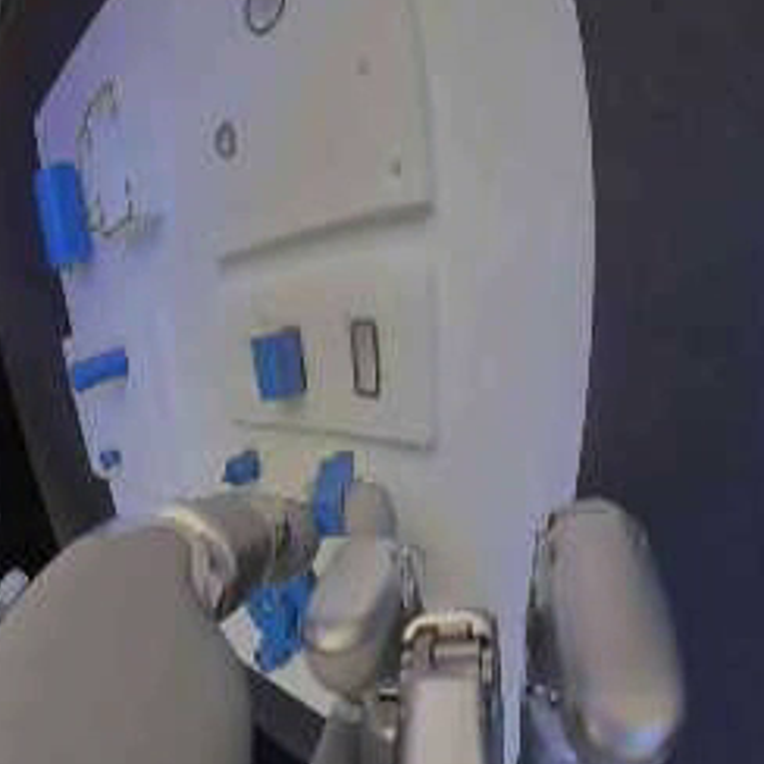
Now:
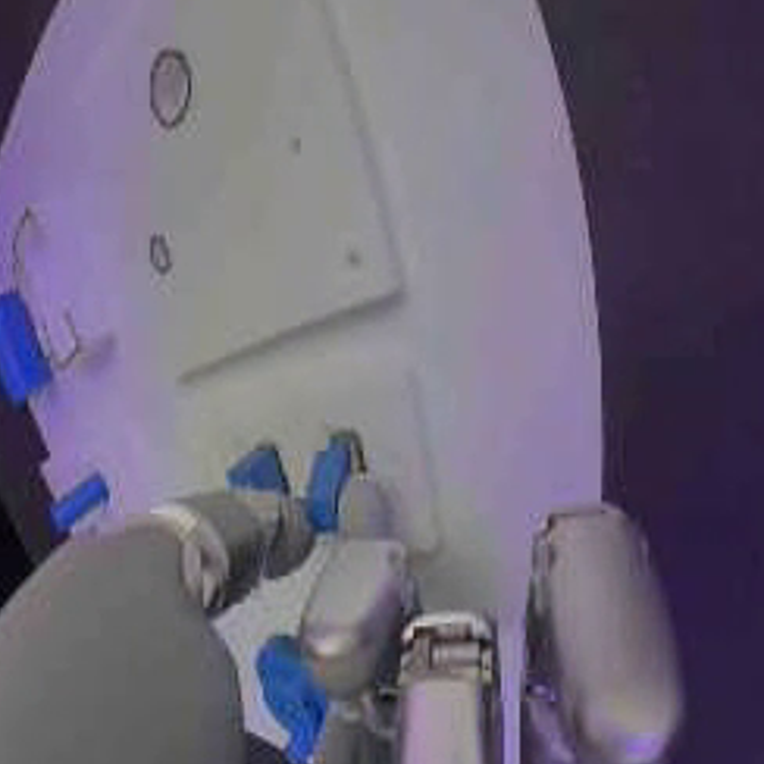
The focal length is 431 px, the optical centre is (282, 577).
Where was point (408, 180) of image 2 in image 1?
[453, 117]
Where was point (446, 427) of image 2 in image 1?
[454, 332]
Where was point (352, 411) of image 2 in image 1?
[374, 305]
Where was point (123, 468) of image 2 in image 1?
[147, 344]
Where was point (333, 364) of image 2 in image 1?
[363, 261]
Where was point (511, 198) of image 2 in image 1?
[535, 147]
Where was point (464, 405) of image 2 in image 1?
[473, 315]
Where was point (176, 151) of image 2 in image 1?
[260, 56]
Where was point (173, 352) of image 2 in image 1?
[220, 231]
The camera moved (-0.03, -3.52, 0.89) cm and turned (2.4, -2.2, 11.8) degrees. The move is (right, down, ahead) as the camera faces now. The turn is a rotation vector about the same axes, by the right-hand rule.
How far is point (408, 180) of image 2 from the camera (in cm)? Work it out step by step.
Same point in image 1: (453, 117)
Lens distortion: too large to triangulate
Estimated depth: about 9.0 cm
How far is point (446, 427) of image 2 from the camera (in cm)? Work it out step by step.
Same point in image 1: (454, 332)
Lens distortion: too large to triangulate
Estimated depth: about 12.0 cm
